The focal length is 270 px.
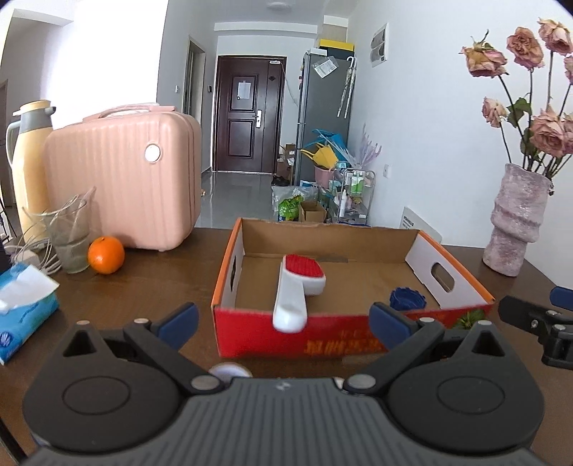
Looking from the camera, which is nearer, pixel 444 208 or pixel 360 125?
pixel 444 208

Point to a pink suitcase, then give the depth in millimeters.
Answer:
[125, 179], 362 millimeters

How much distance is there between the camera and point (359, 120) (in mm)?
2346

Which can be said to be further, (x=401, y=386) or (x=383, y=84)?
(x=383, y=84)

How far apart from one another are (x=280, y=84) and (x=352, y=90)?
191.3cm

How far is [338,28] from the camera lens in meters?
2.66

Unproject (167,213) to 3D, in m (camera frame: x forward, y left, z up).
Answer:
(0.394, 0.186, 0.041)

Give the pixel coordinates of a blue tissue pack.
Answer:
[23, 305]

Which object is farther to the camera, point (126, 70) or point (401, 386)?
point (126, 70)

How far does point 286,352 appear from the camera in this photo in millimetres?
250

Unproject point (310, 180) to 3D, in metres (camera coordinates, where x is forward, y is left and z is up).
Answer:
(2.917, -0.288, 0.651)

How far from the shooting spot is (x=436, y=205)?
44.11 inches

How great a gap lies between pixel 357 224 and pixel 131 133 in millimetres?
1859

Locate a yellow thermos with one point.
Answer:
[30,165]

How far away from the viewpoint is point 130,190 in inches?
14.59

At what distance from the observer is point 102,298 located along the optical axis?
0.30 m

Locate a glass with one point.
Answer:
(70, 237)

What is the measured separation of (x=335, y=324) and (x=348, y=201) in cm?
181.9

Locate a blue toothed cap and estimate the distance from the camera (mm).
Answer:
[407,298], 342 mm

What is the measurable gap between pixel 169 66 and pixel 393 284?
294.4cm

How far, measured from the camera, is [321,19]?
9.251ft

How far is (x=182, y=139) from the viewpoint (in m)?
0.36

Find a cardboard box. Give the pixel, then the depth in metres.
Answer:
(353,342), 0.249 metres
